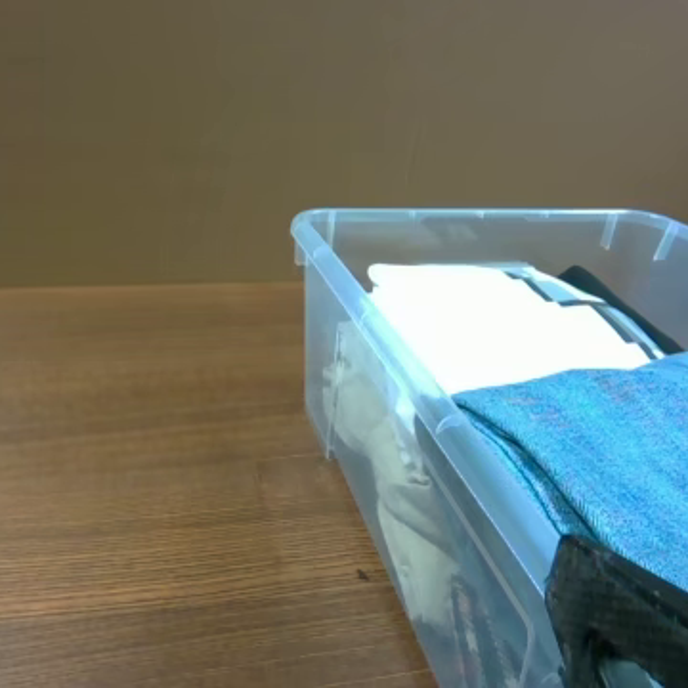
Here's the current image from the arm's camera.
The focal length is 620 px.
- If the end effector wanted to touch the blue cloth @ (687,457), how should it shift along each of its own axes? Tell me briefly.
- Move 15.6 cm right, 6.2 cm down and 11.1 cm forward.
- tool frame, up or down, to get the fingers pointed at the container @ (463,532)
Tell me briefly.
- Shift down.
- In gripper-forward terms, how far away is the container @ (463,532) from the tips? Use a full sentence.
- In the pointing direction, the distance still to close between the jaws and the container is 9.6 cm.
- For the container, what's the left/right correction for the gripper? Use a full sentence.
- The left-right offset of the container with respect to the end effector is 7.4 cm right.
